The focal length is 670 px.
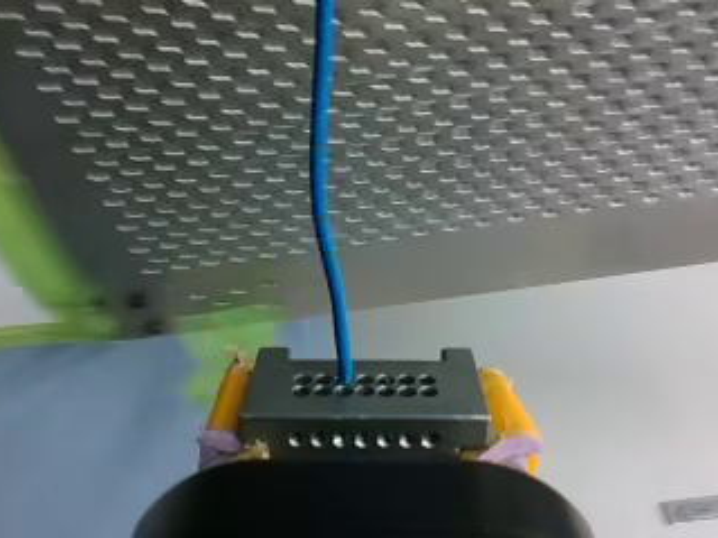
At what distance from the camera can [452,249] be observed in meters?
0.425

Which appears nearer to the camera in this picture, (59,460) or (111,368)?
(111,368)

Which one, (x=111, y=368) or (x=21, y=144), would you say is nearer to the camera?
(x=21, y=144)

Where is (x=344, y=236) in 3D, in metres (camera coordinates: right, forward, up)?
(-0.009, 0.418, 0.020)

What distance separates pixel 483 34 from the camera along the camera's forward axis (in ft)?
1.075

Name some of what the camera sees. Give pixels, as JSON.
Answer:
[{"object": "dark grey connector", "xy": [407, 422]}, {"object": "cable", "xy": [328, 225]}]

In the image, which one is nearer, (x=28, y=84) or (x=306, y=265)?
(x=28, y=84)

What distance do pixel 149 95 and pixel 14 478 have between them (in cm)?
46.0

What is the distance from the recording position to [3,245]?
42.5 centimetres

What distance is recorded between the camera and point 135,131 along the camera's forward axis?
1.203 ft

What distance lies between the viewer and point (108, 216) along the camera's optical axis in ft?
1.339

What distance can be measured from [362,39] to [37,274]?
0.873 feet

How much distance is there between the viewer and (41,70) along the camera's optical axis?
340 millimetres

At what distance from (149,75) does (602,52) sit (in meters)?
0.225

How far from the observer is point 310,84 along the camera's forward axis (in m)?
0.347

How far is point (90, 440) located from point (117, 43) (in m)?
0.400

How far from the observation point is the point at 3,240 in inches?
16.60

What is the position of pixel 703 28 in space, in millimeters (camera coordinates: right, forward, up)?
(163, 326, 114)
